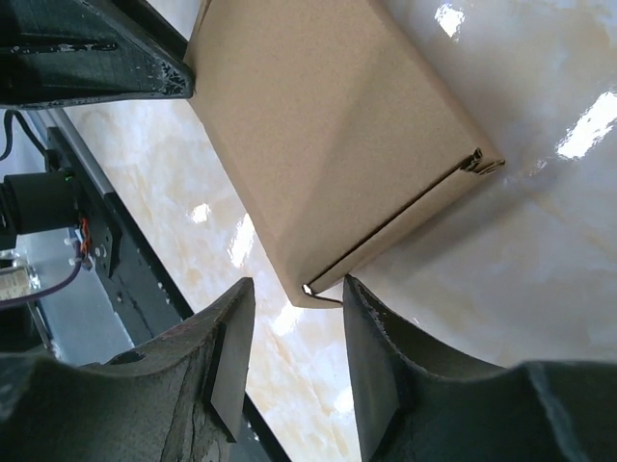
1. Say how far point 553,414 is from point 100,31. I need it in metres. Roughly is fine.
~0.19m.
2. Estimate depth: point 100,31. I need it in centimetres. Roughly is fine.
~15cm.
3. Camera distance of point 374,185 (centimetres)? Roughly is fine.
~12cm.
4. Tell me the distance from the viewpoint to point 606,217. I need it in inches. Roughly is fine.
~4in.
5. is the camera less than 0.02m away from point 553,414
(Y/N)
N.
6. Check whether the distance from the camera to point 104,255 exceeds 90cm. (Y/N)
N.
